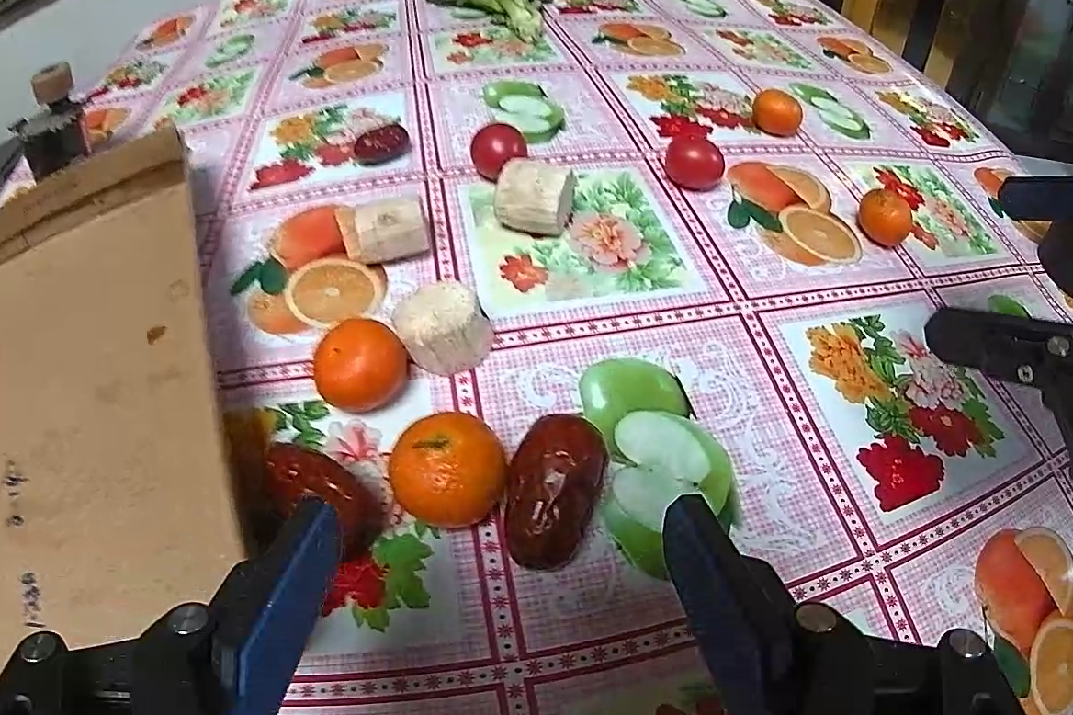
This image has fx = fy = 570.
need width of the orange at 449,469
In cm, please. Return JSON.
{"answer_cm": 3.4}
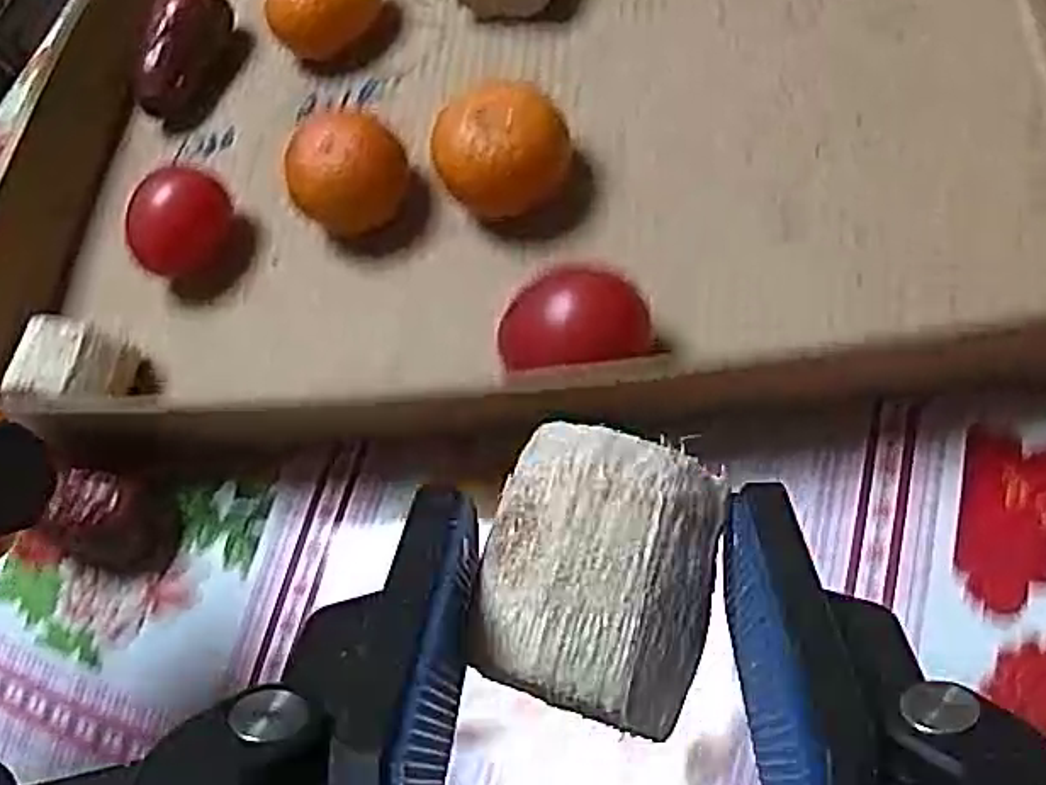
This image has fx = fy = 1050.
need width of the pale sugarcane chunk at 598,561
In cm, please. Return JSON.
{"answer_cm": 2.6}
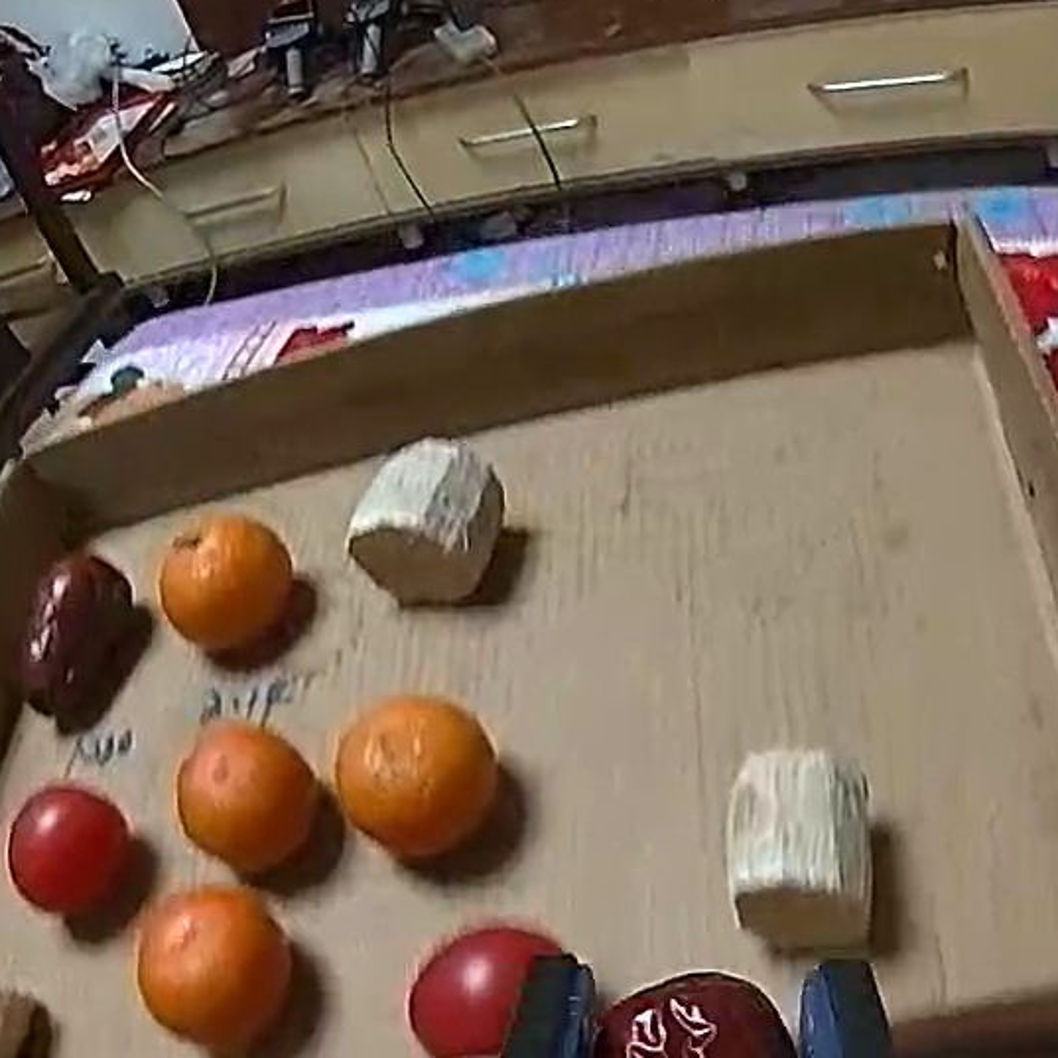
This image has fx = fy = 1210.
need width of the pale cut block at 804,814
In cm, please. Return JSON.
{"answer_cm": 2.5}
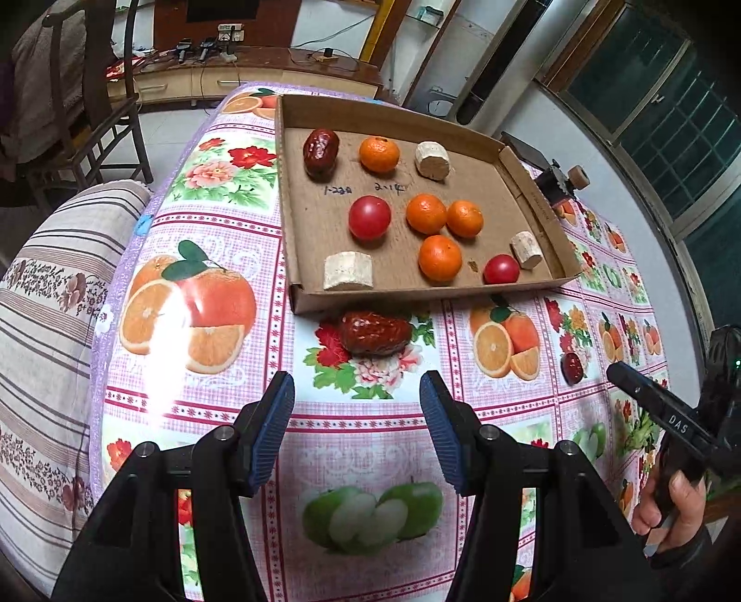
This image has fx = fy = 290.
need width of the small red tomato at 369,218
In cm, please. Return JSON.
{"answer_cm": 2.9}
